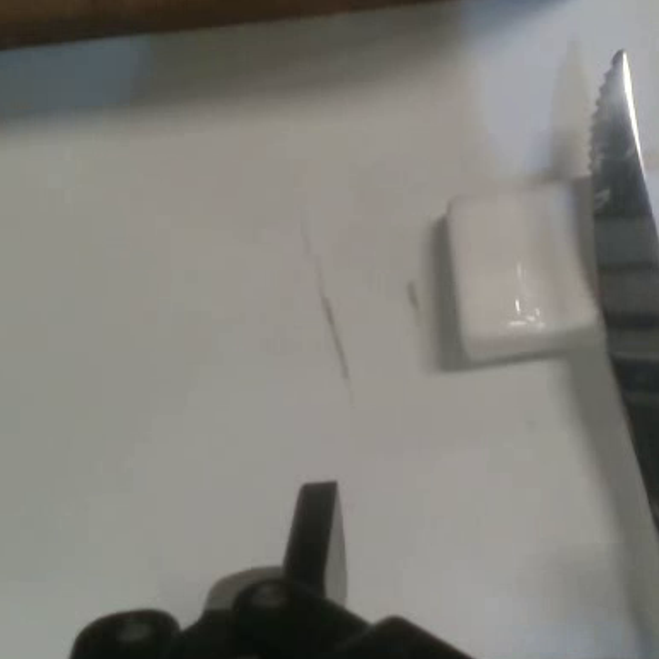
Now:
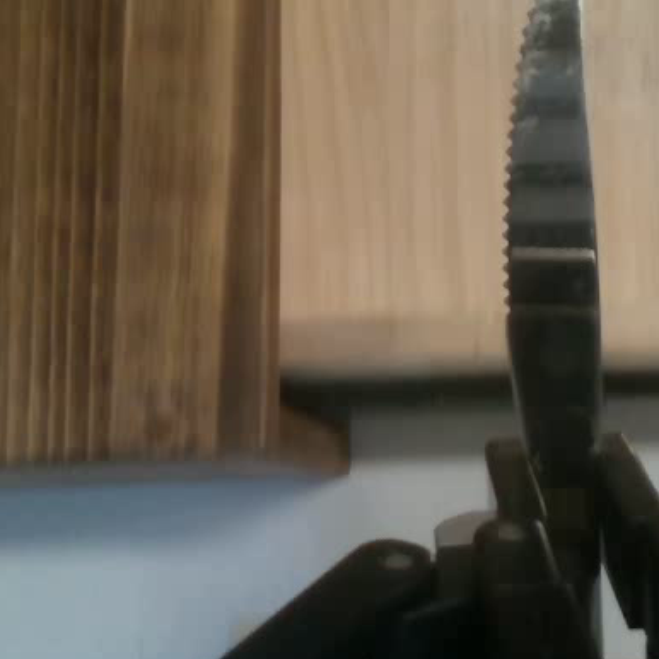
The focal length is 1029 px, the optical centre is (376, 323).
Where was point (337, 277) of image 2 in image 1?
out of view
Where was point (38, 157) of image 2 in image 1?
out of view
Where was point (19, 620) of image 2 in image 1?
[112, 216]
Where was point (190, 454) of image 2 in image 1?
out of view
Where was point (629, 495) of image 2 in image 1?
on the gripper
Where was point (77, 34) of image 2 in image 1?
out of view
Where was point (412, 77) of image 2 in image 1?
out of view
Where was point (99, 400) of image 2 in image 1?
out of view
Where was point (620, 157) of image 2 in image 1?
out of view
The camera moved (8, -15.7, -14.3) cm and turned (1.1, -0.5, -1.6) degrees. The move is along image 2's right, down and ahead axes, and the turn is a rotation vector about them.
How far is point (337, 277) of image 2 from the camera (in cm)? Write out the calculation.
Same point in image 1: out of view, so can't triangulate
Depth ≈ 43.5 cm
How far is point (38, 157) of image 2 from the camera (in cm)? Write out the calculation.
Same point in image 1: out of view, so can't triangulate
Depth ≈ 33.2 cm
